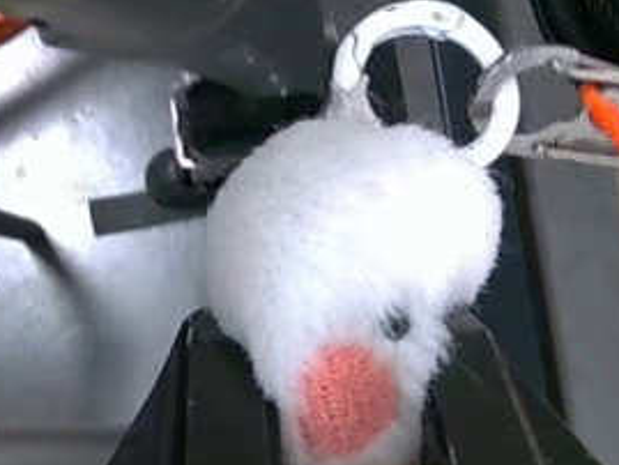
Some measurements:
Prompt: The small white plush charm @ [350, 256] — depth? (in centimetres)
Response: 8

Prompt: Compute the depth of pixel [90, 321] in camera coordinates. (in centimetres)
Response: 111

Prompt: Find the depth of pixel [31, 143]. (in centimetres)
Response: 114

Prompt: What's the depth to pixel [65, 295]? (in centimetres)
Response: 112

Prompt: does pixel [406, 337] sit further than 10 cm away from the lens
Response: No

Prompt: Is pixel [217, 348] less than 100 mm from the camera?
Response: Yes

